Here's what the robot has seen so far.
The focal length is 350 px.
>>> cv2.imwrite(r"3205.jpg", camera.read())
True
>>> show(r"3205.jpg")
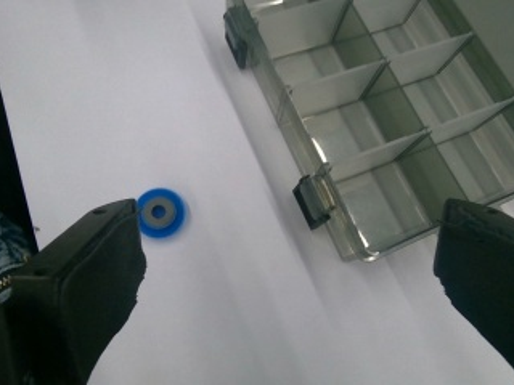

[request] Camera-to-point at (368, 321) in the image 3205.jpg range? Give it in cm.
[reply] 19.8 cm.
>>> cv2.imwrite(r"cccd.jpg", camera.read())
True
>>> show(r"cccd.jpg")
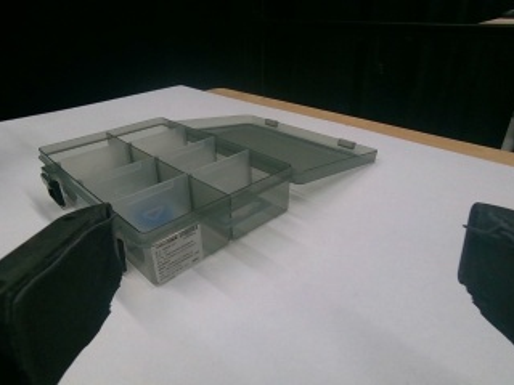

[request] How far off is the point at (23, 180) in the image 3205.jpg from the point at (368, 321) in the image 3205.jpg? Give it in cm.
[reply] 21.5 cm.
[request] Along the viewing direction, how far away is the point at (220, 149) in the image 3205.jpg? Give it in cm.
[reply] 22.0 cm.
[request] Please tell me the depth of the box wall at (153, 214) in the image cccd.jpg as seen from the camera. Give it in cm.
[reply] 25.2 cm.
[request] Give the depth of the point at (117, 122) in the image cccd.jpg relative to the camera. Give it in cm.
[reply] 51.6 cm.
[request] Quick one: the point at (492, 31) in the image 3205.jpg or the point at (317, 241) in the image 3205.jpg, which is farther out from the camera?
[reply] The point at (492, 31) in the image 3205.jpg.
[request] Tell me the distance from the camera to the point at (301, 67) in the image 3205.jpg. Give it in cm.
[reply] 24.3 cm.
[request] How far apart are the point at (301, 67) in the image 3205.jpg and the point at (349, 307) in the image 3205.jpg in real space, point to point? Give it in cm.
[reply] 16.0 cm.
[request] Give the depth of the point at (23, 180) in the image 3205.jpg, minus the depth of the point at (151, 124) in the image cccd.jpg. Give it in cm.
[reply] -18.1 cm.
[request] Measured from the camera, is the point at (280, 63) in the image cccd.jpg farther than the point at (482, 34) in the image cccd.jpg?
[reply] Yes.
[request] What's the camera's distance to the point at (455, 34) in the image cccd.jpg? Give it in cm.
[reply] 95.4 cm.
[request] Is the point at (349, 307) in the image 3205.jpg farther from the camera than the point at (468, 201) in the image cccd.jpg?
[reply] No.
